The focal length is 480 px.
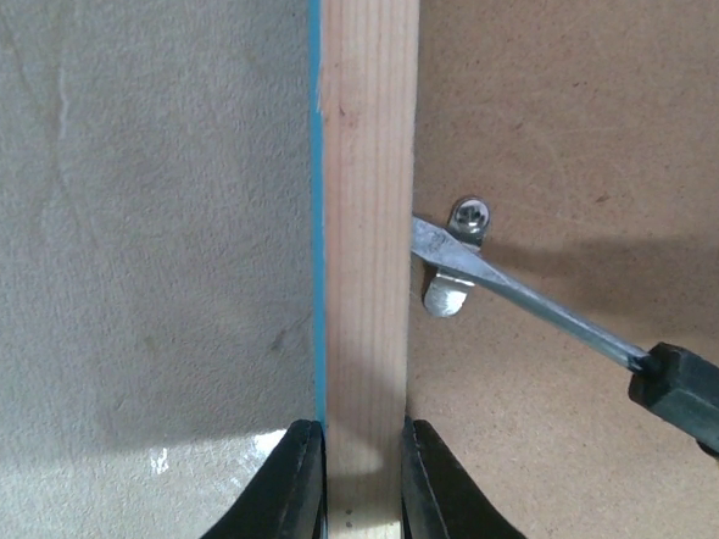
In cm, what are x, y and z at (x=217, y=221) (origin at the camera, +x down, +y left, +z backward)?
(-0.9, 2.7, -9.0)

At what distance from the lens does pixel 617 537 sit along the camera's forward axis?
0.373 feet

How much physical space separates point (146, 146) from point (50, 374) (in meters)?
0.048

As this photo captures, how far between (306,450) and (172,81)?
0.220 ft

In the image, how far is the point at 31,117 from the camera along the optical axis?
3.18 inches

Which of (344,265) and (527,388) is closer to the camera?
(344,265)

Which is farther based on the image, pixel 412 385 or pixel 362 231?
pixel 412 385

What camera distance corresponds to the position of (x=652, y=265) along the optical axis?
9.6cm

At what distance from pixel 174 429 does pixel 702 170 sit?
11.8cm

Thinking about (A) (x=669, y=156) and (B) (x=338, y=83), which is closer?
(B) (x=338, y=83)

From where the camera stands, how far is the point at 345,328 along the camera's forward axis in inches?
2.97

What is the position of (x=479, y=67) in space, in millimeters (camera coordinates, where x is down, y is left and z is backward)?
(-35, -21, -83)

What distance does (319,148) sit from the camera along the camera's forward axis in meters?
0.071

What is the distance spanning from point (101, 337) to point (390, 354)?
0.187ft

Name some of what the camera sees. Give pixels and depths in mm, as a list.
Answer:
- little metal clip [450,295]: 91 mm
- screw [471,214]: 89 mm

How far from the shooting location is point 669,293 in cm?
9.8

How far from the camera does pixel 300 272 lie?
0.312 ft

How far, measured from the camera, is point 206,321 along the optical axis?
94mm
